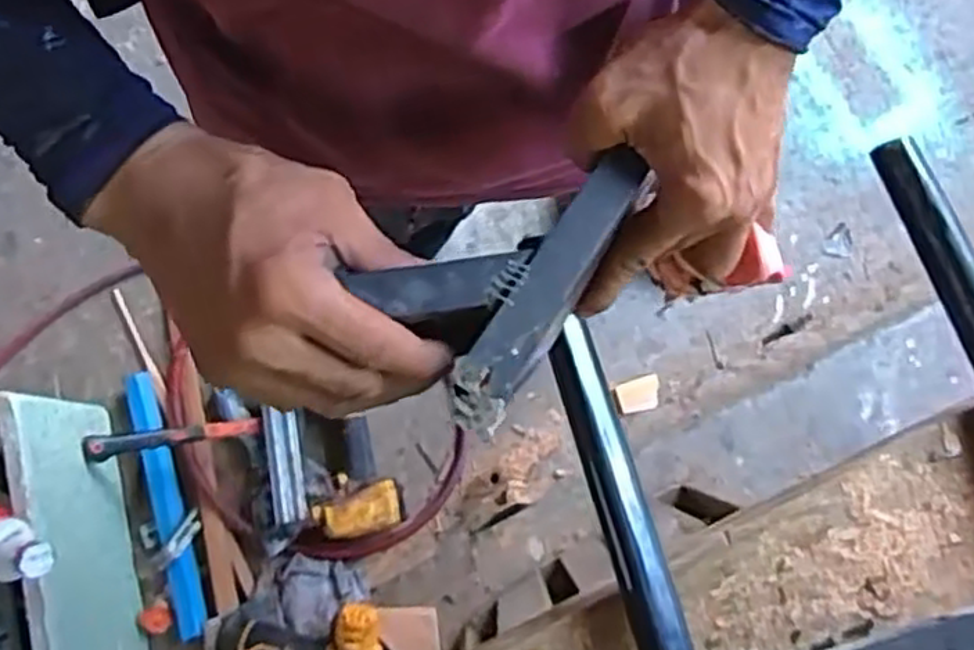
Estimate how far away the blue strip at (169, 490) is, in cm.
113.2
